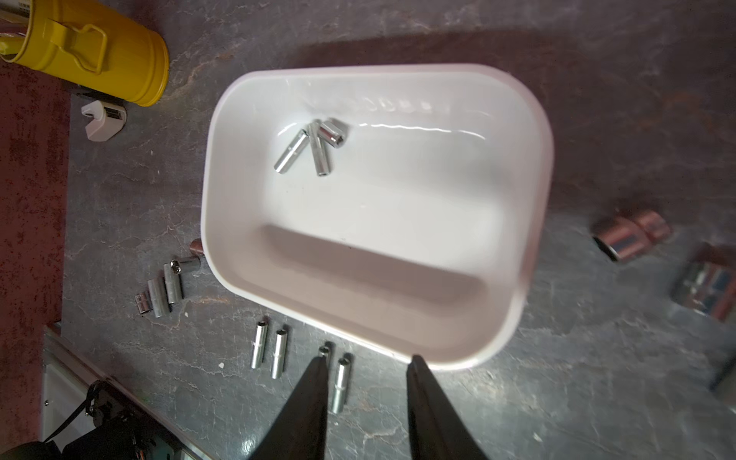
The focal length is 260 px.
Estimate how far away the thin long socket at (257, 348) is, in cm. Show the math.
Real span: about 5.1 cm
Edge pixels: (255, 368), (262, 320)
Span in the image = sqrt((262 - 255)^2 + (368 - 320)^2) = 49 px
Depth = focal length * real span / span in the image = 260 * 5.1 / 49 = 27.1 cm
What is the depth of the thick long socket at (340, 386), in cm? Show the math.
Real span: about 5.4 cm
Edge pixels: (337, 413), (345, 356)
Span in the image = sqrt((345 - 337)^2 + (413 - 356)^2) = 58 px
Depth = focal length * real span / span in the image = 260 * 5.4 / 58 = 24.2 cm
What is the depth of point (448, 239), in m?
0.21
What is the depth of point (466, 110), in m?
0.17
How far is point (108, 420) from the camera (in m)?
0.38
